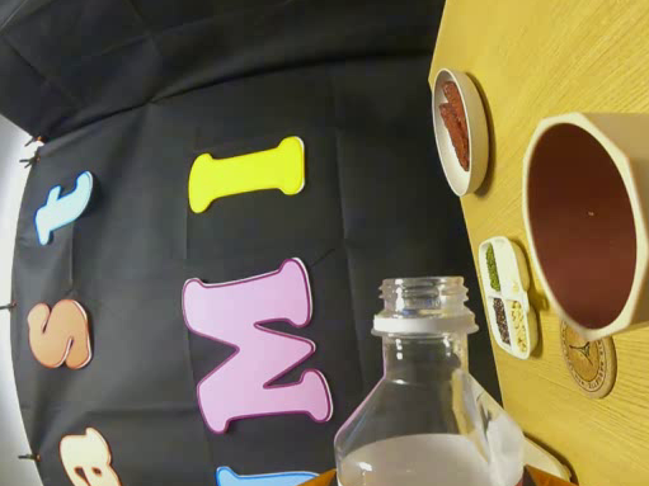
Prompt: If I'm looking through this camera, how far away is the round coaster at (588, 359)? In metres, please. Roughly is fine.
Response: 0.29

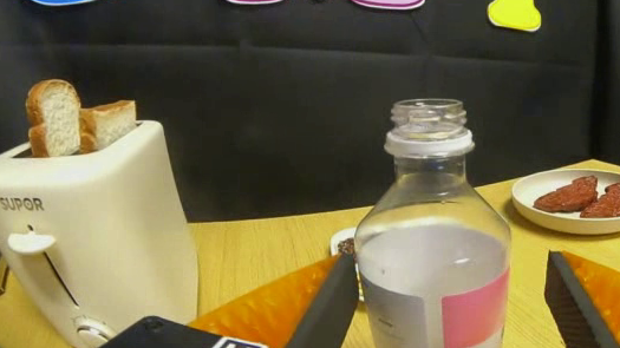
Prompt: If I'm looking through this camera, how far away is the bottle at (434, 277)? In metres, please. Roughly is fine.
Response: 0.13

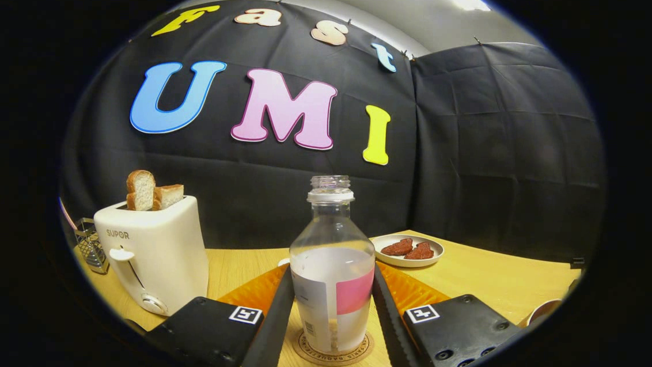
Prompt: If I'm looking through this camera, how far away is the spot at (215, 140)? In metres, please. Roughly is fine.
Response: 0.44

